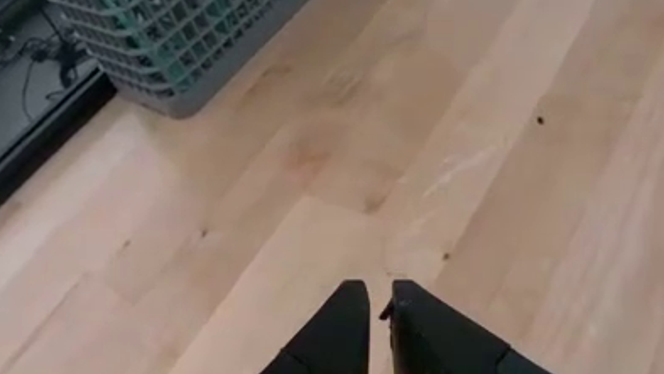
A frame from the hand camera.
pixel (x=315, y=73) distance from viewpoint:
0.382m
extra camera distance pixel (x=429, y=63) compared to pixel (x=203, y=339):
0.084m
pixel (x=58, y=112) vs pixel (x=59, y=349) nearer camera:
pixel (x=59, y=349)
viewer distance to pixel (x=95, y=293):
0.311m
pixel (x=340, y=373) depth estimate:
0.067m
